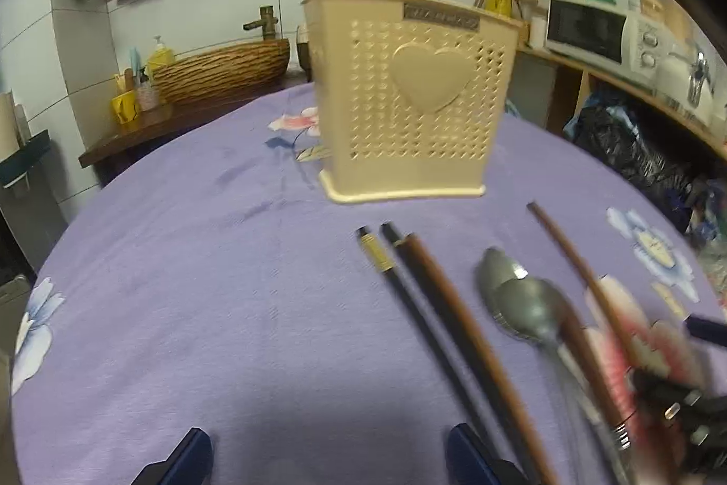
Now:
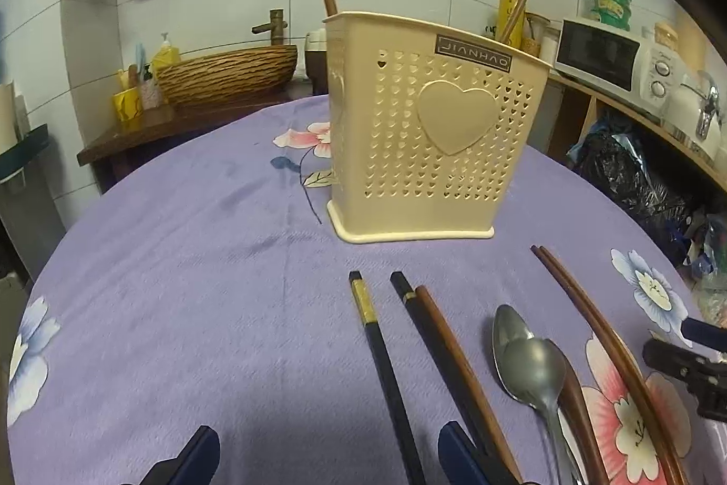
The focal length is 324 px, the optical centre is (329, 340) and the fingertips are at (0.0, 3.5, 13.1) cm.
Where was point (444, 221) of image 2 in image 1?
[433, 179]
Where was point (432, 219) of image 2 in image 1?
[420, 177]
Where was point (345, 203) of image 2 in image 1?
[334, 167]
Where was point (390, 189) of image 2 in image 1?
[375, 149]
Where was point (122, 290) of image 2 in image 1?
[119, 263]
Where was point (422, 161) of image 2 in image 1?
[404, 121]
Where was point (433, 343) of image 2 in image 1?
[426, 287]
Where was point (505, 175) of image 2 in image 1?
[488, 132]
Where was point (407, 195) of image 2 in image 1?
[392, 154]
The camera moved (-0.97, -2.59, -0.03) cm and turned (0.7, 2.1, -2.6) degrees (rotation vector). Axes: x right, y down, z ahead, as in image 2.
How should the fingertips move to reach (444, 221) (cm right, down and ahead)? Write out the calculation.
Match in image 1: (433, 179)
Lens distortion: too large to triangulate
Estimated depth ≈ 21.5 cm
Right of the camera ≈ 8.4 cm
Down from the camera ≈ -8.8 cm
Offset = (right, down, depth) - fingertips = (8.4, -8.8, 21.5) - (0.0, 3.5, 13.1) = (8.4, -12.3, 8.4) cm
Between the fingers? no
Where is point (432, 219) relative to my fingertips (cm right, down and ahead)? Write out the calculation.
Match in image 1: (420, 177)
Lens distortion: too large to triangulate
Estimated depth ≈ 21.2 cm
Right of the camera ≈ 7.3 cm
Down from the camera ≈ -8.7 cm
Offset = (right, down, depth) - fingertips = (7.3, -8.7, 21.2) - (0.0, 3.5, 13.1) = (7.3, -12.2, 8.1) cm
Between the fingers? no
